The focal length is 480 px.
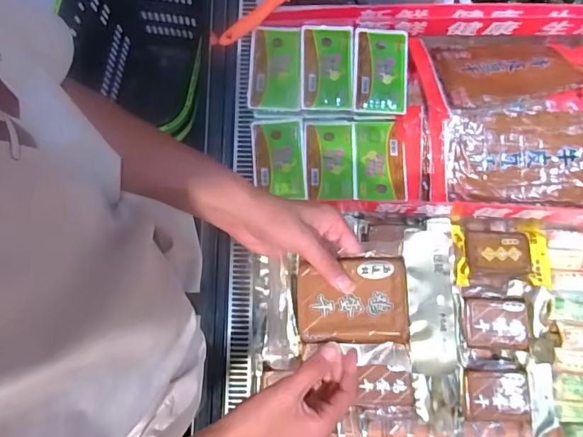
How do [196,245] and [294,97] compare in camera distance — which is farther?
[294,97]

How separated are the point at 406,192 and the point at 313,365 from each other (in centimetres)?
45.3

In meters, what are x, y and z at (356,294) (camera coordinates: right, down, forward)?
(0.060, 0.071, 0.450)

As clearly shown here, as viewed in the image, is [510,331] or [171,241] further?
[510,331]

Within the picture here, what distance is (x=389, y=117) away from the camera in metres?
0.83

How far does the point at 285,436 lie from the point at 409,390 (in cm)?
42.4

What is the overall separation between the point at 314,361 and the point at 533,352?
515mm

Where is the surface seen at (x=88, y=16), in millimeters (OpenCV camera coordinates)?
(-515, -513, 1205)

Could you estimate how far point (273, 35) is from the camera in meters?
0.81

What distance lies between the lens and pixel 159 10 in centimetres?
138.1

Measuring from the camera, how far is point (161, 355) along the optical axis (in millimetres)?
377

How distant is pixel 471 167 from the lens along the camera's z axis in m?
0.79

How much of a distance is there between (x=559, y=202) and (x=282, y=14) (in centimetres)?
54.0

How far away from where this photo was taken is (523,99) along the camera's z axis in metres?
0.79

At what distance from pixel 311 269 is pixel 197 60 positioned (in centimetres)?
77.2

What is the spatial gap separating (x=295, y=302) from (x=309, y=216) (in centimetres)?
8.7

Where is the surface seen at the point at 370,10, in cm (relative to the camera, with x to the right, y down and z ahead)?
(13.2, -34.7, 80.6)

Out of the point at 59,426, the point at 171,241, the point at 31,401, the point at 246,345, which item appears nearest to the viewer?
the point at 31,401

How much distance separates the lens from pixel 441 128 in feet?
2.62

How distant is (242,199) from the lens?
0.45 m

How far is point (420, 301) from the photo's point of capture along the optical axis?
44.1cm

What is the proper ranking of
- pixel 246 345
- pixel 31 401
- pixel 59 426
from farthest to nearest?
pixel 246 345 → pixel 59 426 → pixel 31 401
